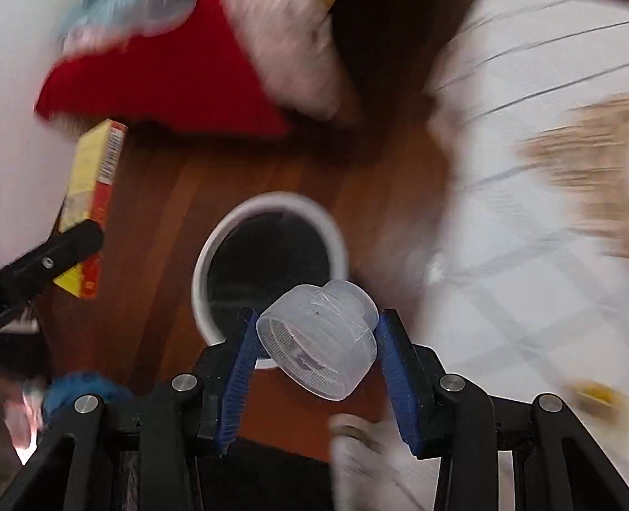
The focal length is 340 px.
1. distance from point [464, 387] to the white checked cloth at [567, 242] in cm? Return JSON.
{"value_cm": 17.1}
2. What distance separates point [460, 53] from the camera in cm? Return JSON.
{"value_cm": 34.1}
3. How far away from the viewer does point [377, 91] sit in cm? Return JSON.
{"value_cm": 84.8}
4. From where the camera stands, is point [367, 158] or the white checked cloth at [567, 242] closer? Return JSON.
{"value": "white checked cloth at [567, 242]"}
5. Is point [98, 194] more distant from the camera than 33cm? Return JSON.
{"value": false}
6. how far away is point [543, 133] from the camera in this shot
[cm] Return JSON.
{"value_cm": 20.4}
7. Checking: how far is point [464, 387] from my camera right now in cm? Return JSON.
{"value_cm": 7.5}
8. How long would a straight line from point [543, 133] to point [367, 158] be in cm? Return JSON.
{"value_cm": 61.1}
